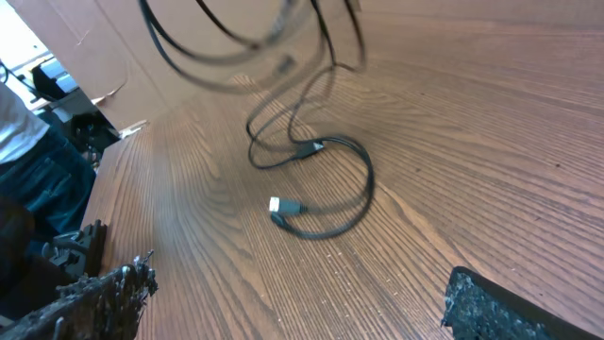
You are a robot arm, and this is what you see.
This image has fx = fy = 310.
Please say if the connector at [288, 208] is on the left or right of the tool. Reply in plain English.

Easy: left.

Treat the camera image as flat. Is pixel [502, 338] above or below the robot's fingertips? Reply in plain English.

Pixel [502, 338] appears below the robot's fingertips in the camera image.

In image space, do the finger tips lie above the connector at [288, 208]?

No.

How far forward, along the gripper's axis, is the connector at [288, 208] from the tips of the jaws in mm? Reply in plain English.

236 mm forward.

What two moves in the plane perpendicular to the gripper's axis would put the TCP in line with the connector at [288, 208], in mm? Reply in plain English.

You'd move 15 mm left and 120 mm down.

